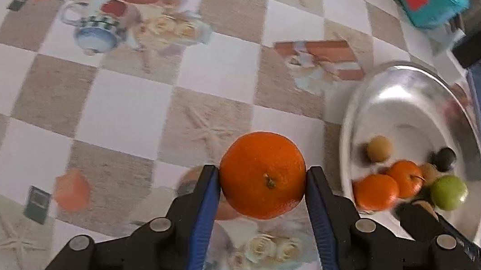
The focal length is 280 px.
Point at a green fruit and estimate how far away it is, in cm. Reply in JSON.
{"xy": [448, 192], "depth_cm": 22.4}
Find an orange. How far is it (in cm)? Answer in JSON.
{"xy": [263, 169], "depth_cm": 10.9}
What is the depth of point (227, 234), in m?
0.181
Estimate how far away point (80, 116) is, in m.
0.180
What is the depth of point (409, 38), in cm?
34.5
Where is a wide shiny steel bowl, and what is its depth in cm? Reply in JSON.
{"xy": [403, 102], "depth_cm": 28.7}
